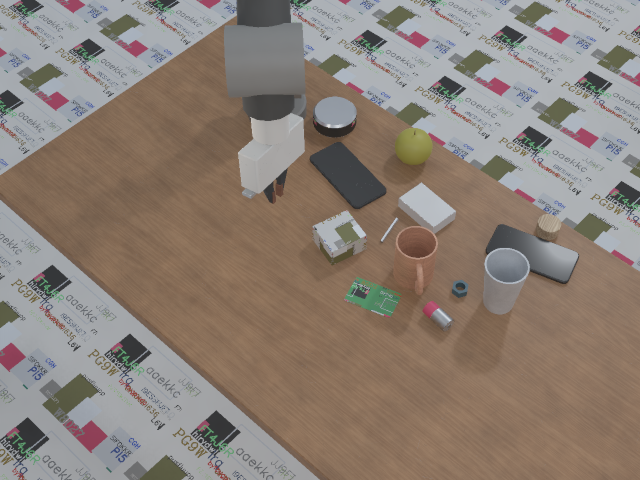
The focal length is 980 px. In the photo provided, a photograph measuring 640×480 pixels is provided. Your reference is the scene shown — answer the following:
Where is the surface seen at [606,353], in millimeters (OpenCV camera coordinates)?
(469, 186, 1607)

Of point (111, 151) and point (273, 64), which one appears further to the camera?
point (111, 151)

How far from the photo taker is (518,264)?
1.616 metres

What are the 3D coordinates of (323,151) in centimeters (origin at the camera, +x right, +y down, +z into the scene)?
(0.7, -16.9, 187.2)

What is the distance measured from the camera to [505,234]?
5.732ft

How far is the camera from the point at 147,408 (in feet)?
8.214

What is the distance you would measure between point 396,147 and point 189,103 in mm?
437

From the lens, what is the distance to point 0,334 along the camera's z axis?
2.643m

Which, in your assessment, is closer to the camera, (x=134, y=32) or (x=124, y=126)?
(x=124, y=126)

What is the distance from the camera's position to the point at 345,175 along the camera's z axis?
1835 mm

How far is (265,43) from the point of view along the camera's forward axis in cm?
119.8

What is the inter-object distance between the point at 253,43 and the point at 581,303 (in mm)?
785

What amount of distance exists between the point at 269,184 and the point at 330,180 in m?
0.474

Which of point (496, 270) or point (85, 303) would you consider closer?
point (496, 270)

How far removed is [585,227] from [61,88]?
5.645 feet

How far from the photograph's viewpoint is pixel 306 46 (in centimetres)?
332.4

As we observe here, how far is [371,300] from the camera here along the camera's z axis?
167.4 cm
